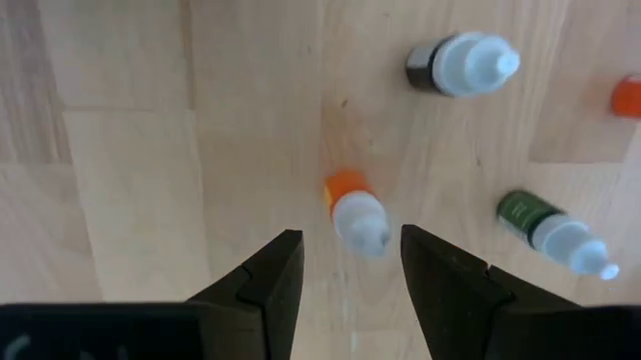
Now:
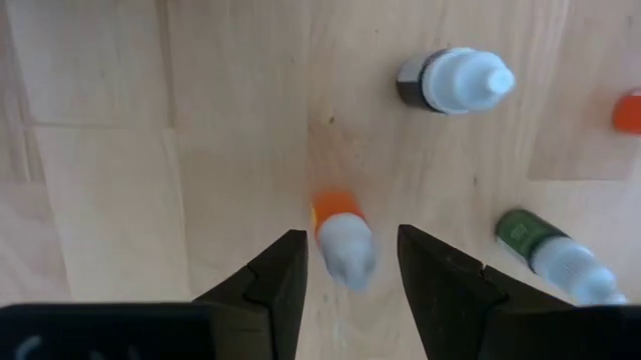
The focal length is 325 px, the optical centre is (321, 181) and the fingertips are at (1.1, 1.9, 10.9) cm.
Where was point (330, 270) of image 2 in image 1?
[347, 242]
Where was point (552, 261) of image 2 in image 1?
[551, 237]
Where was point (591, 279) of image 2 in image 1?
[587, 252]
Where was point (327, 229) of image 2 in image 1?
[342, 206]
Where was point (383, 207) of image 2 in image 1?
[392, 187]
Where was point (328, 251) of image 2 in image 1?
[343, 226]
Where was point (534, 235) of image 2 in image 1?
[534, 213]
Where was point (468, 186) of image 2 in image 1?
[471, 167]
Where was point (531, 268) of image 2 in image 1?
[530, 244]
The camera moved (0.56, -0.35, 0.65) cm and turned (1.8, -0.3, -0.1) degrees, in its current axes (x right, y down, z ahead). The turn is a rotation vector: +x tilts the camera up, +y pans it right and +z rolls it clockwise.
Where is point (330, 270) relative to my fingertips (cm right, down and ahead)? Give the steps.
In image 1: (347, 242)
Lens distortion: small
Corrected for the turn = (347, 242) rotated by (-1.8, 0.3, 0.1) degrees = (349, 253)
Parallax in x = 349 - 330 = 19 px
Pixels from centre = 349 - 321 = 28 px
Depth = (focal length * move right - pixels from centre * move ahead) / parallax = (325 * 0.56 - 28 * 0.65) / 19 = (182 - 18.2) / 19 = 163.8 / 19 = 8.6 cm
Right of the camera = (x - centre x) * depth / focal length = (330 - 321) * 8.6 / 325 = 0.2 cm
Down from the camera = (y - centre y) * depth / focal length = (270 - 181) * 8.6 / 325 = 2.4 cm
Offset = (right, down, depth) - fingertips = (0.2, 2.4, 8.6) - (1.1, 1.9, 10.9) = (-0.9, 0.5, -2.3) cm
Between the fingers? yes
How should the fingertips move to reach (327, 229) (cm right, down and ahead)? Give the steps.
In image 1: (342, 206)
Lens distortion: small
Corrected for the turn = (342, 206) rotated by (-1.8, 0.3, 0.1) degrees = (344, 216)
Parallax in x = 344 - 327 = 17 px
Pixels from centre = 344 - 321 = 23 px
Depth = (focal length * move right - pixels from centre * move ahead) / parallax = (325 * 0.56 - 23 * 0.65) / 17 = (182 - 14.95) / 17 = 167.05 / 17 = 9.8 cm
Right of the camera = (x - centre x) * depth / focal length = (327 - 321) * 9.8 / 325 = 0.2 cm
Down from the camera = (y - centre y) * depth / focal length = (229 - 181) * 9.8 / 325 = 1.4 cm
Offset = (right, down, depth) - fingertips = (0.2, 1.4, 9.8) - (1.1, 1.9, 10.9) = (-0.9, -0.5, -1.1) cm
Between the fingers? yes
